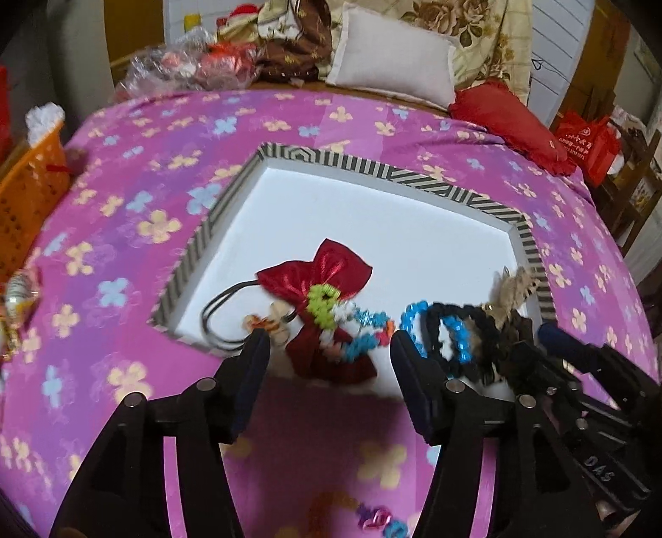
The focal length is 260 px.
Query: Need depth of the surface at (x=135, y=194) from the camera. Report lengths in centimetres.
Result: Seen from the camera, the surface at (x=135, y=194) lies at a depth of 25.6 cm.
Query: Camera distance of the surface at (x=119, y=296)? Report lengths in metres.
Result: From where the picture was taken, the surface at (x=119, y=296) is about 0.182 m away.
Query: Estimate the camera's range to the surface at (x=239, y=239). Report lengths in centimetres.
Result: Along the camera's viewing axis, the surface at (x=239, y=239) is 22.8 cm out.
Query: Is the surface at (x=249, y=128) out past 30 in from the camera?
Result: no
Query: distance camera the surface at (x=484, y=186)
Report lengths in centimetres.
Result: In camera coordinates, the surface at (x=484, y=186) has a depth of 35.0 cm.
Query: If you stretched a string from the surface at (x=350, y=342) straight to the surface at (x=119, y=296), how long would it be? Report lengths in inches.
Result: Straight-line distance, the surface at (x=350, y=342) to the surface at (x=119, y=296): 8.2 in.
